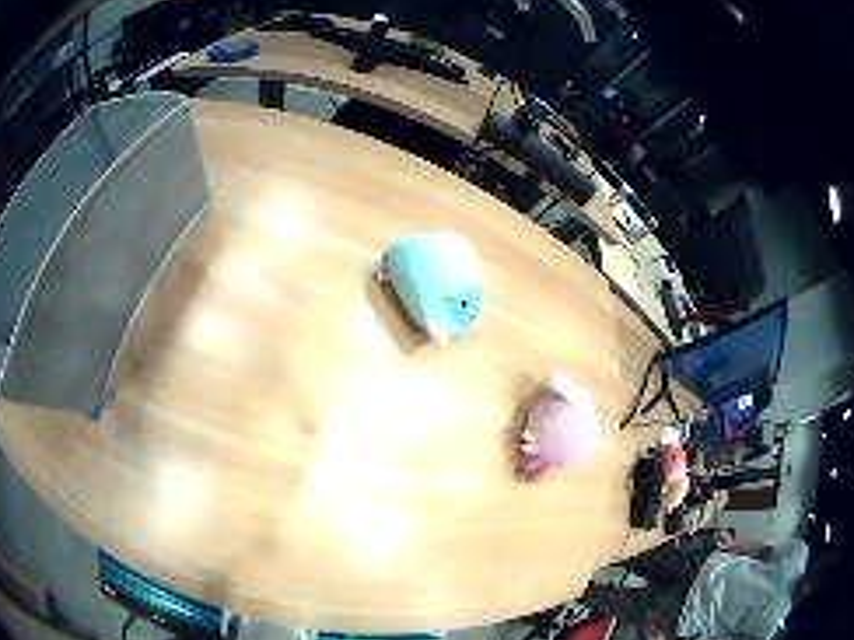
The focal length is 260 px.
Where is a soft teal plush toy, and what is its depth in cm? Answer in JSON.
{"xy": [435, 271], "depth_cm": 26.9}
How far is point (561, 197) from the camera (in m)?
0.474
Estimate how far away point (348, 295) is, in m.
0.319
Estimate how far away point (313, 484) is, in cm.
25.0
